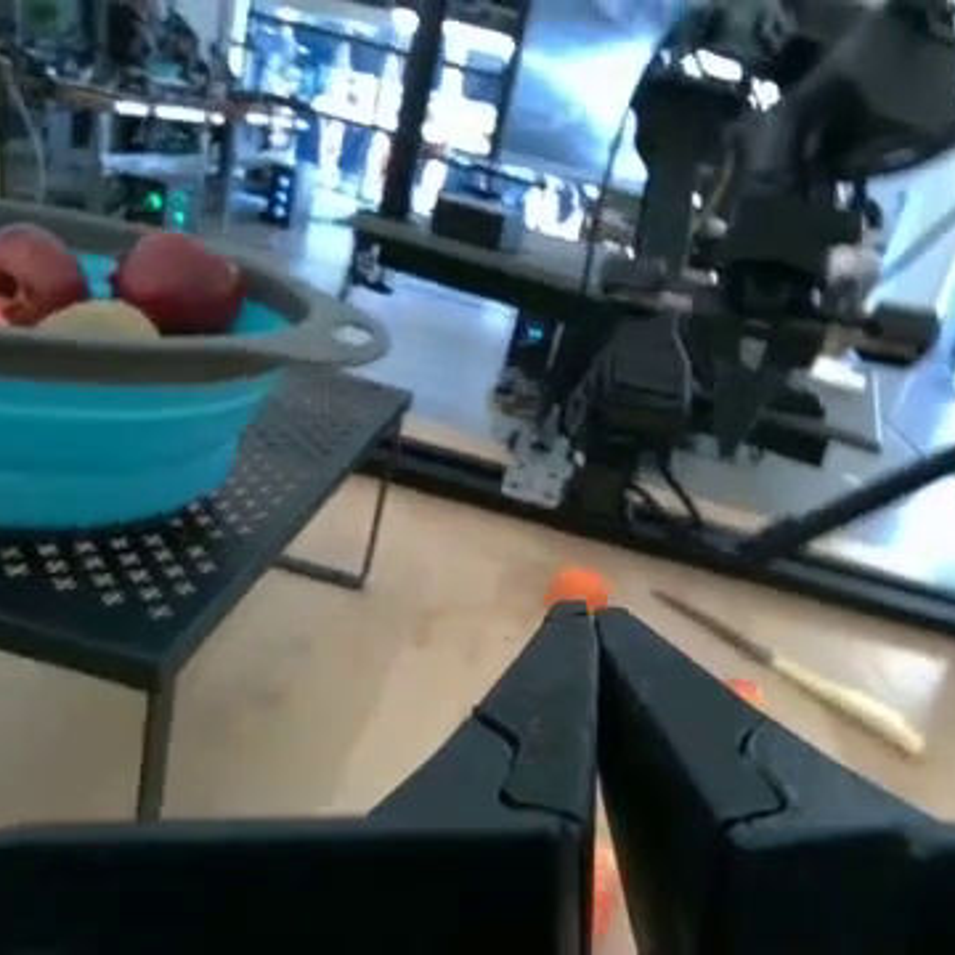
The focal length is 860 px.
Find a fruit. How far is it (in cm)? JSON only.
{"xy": [173, 277], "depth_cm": 33.9}
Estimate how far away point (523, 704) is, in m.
0.077
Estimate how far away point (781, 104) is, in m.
0.455
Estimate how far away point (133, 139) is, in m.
4.590
